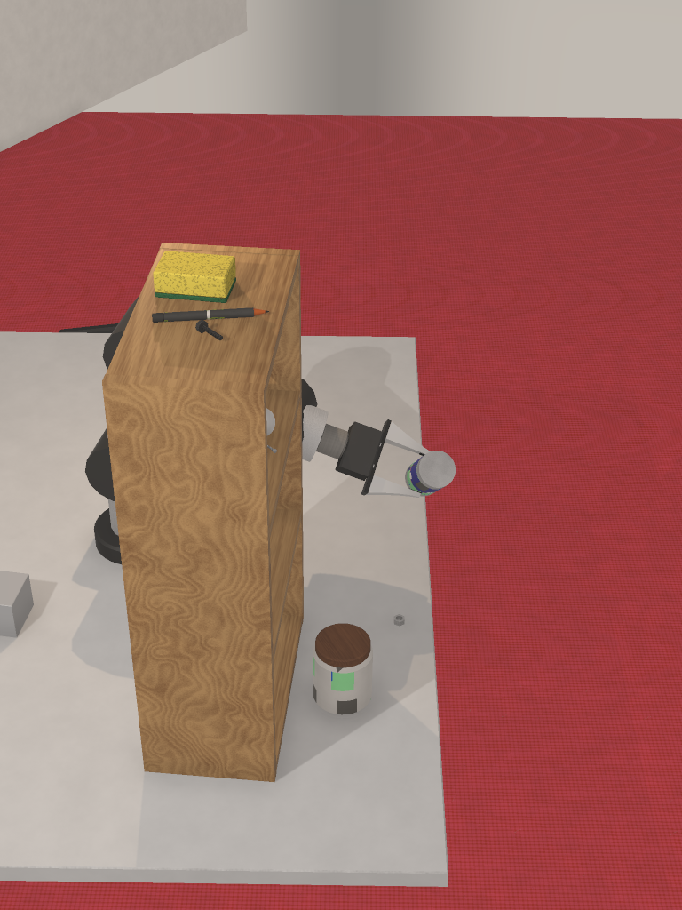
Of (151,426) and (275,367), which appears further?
(275,367)

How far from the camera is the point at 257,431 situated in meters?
1.56

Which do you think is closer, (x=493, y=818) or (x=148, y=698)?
(x=148, y=698)

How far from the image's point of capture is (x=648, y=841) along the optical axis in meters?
2.98

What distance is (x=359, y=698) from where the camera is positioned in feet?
6.52

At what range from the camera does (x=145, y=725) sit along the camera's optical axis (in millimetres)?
1862

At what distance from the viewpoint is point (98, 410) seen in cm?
262.3

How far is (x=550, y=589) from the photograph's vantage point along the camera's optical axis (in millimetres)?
3632

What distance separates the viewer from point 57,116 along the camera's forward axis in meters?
6.03

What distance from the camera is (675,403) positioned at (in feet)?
14.22

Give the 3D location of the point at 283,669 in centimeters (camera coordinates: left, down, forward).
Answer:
(8.4, 31.3, 205.5)

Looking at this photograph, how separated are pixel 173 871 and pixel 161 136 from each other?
4.60 meters

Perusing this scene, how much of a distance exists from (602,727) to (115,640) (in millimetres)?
1507

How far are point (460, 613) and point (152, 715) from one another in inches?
70.61

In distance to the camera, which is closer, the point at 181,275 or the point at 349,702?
the point at 181,275

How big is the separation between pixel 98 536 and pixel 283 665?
41.1 cm

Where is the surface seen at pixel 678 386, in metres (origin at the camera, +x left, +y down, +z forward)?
(-1.061, -0.216, 4.416)
